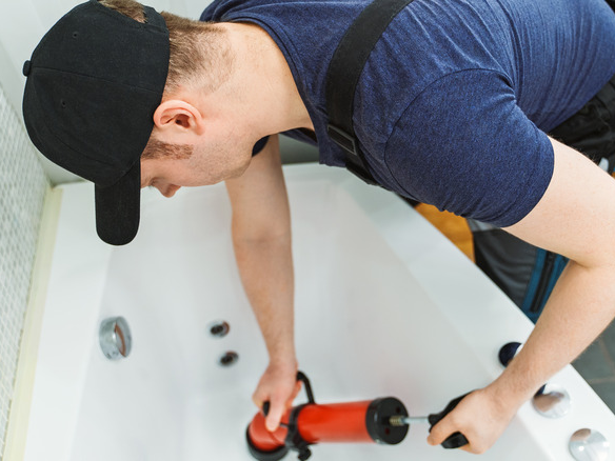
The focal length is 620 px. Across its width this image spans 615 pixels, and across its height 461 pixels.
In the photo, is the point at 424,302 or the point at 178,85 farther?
the point at 424,302

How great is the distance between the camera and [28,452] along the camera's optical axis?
802mm

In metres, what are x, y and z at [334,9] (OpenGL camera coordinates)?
(0.03, 0.24, -0.67)

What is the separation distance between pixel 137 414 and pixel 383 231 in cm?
53

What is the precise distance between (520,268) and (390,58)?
0.64 metres

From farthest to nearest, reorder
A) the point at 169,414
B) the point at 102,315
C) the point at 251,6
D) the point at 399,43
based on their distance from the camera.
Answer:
1. the point at 169,414
2. the point at 102,315
3. the point at 251,6
4. the point at 399,43

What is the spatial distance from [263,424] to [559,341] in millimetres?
589

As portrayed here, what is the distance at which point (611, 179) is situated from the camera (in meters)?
0.67

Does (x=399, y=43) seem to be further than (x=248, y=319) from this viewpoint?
No

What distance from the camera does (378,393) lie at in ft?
3.90

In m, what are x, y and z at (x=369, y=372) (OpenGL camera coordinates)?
(0.12, -0.28, -1.21)

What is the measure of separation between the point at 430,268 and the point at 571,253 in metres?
0.33

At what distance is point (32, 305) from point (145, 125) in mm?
472

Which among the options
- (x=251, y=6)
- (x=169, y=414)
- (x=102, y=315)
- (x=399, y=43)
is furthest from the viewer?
(x=169, y=414)

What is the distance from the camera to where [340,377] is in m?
1.31

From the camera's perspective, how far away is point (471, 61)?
61 centimetres

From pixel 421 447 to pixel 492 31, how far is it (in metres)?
0.69

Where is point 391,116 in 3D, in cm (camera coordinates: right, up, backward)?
(8, 11, -61)

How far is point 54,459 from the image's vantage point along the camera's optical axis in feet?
2.59

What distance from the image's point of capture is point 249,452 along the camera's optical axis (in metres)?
1.23

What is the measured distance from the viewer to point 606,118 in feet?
3.07

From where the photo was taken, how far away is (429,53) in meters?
0.61
